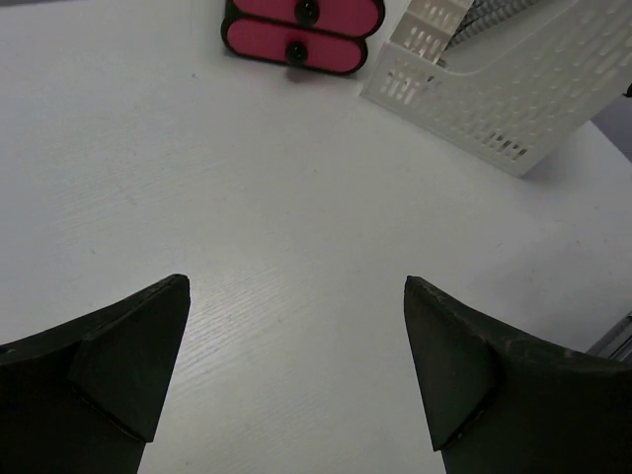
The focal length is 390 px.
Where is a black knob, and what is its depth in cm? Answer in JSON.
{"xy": [297, 49], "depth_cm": 50.0}
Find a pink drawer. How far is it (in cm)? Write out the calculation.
Location: (249, 37)
Edges: (222, 31), (364, 60)
Size in the image = √((364 − 222)² + (60 − 31)²) = 145 px
True size ≈ 19.2 cm
Distance from the camera = focal length × true size ÷ size in the image = 390 × 19.2 ÷ 145 = 51.6 cm
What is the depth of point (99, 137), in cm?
42.3
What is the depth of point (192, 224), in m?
0.405
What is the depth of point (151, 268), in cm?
37.5
